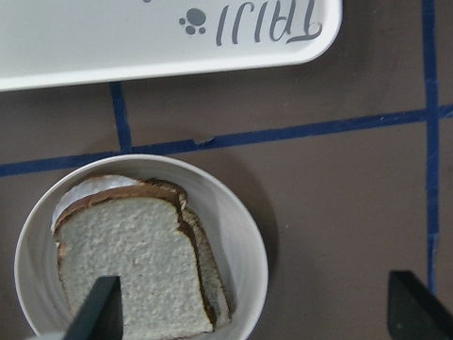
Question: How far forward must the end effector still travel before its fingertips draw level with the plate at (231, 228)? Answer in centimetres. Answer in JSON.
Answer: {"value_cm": 18.7}

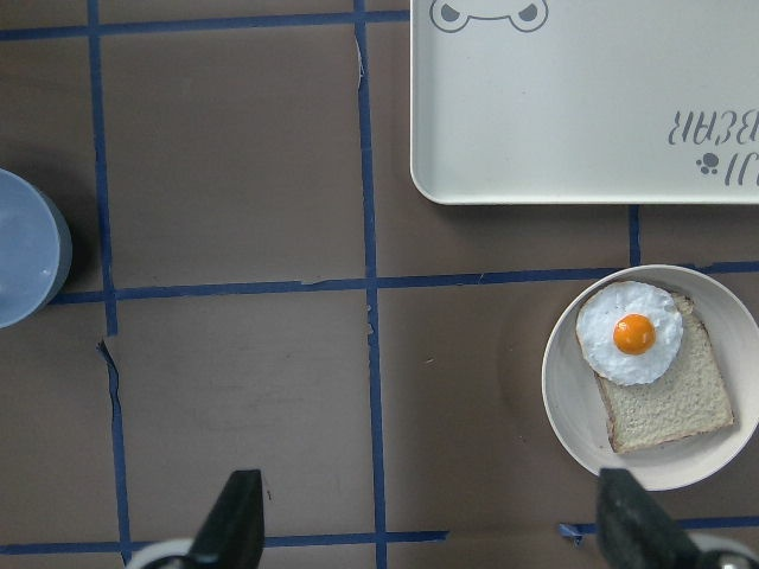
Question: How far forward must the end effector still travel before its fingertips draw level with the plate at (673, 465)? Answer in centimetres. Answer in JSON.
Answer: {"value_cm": 32.0}

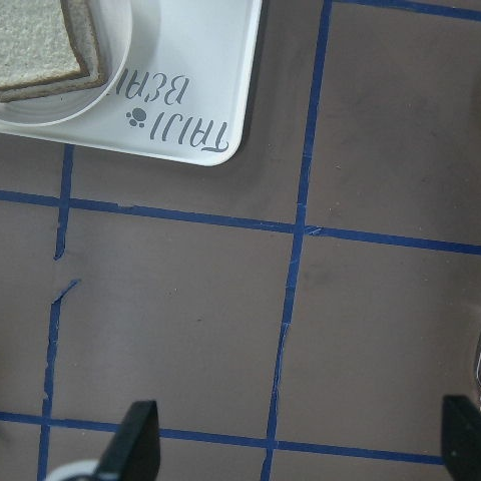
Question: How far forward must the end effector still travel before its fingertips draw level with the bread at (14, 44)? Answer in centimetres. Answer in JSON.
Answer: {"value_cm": 28.5}

